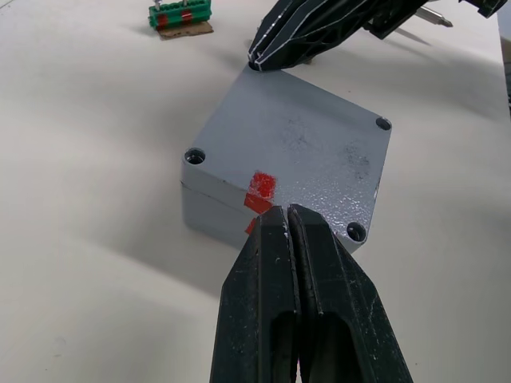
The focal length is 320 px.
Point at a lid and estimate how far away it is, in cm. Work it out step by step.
Location: (297, 156)
Edges: (204, 126), (380, 172)
Span in the image = √((380 - 204)² + (172 - 126)²) = 182 px
Real span ≈ 7.5 cm
Distance from the camera = focal length × real span / span in the image = 320 × 7.5 / 182 = 13.2 cm
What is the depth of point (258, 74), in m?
0.14
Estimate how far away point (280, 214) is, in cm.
9.0
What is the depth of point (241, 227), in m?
0.14
